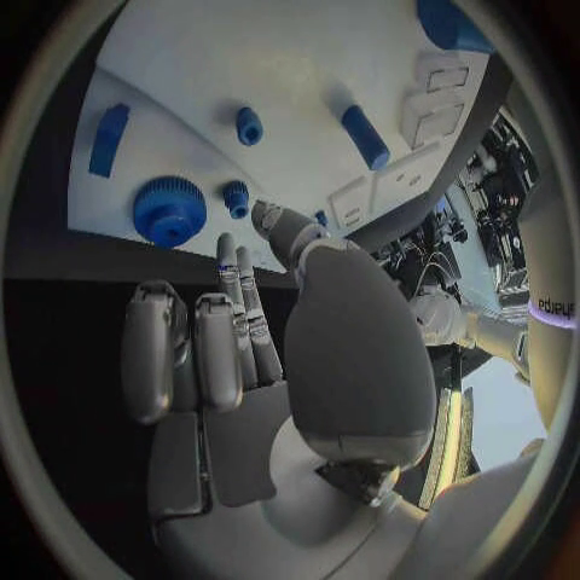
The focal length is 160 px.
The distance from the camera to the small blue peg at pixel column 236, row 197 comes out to 11.9 centimeters.
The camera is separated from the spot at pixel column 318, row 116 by 8.2 centimeters.
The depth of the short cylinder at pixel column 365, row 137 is 7.9 centimeters.
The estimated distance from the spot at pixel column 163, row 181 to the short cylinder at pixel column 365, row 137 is 13.7 centimeters.
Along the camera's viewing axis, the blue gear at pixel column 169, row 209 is 9.4 centimeters out.
